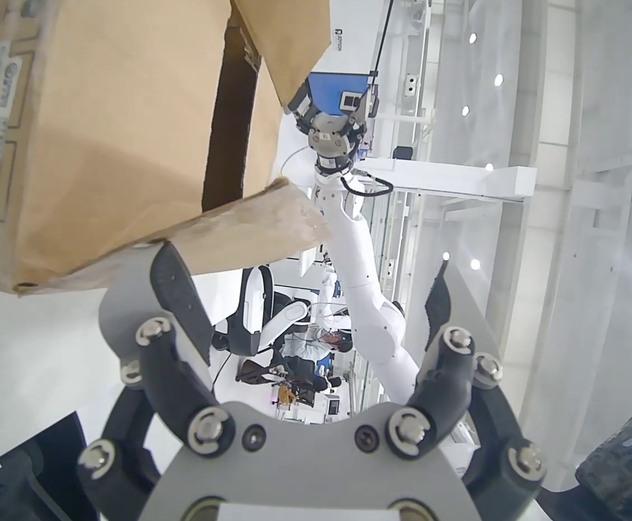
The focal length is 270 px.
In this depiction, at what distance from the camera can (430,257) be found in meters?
7.16

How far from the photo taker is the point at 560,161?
461.9 centimetres

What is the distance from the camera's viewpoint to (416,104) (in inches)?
216.13

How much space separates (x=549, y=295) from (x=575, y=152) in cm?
265.5

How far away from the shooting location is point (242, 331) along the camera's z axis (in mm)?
1938

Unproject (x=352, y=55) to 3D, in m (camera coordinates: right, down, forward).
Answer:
(0.454, -2.532, 3.155)

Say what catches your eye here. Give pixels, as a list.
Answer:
- box [114,121]

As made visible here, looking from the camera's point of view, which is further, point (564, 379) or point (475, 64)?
point (475, 64)

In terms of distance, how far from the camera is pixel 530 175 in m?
4.84

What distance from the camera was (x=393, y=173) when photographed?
559.5cm

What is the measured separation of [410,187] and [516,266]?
8.523ft

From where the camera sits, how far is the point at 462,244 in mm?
6578

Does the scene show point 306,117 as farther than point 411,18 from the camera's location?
No

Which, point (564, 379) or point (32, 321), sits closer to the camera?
point (32, 321)

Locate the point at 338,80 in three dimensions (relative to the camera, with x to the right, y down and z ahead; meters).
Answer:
(0.318, -2.587, 3.693)

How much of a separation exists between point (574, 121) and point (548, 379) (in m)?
4.70

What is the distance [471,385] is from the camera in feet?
0.24

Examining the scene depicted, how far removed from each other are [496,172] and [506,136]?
71.3 cm
